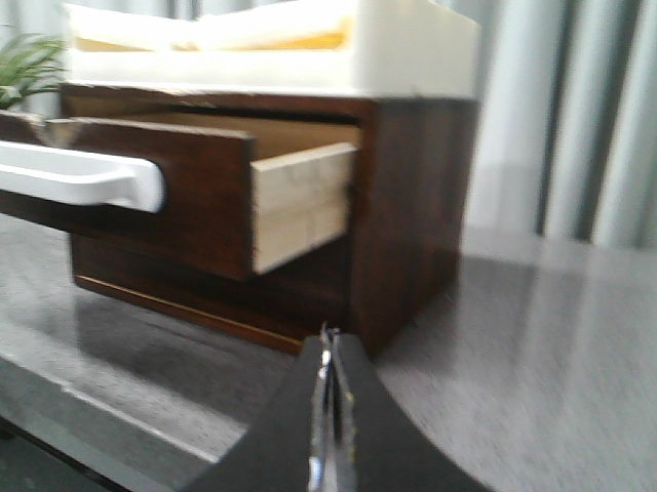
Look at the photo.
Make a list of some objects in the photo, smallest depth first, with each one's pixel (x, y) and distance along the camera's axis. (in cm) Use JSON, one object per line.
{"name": "dark wooden drawer cabinet", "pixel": [279, 217], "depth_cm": 28.6}
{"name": "white curtain", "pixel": [566, 148], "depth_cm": 75.9}

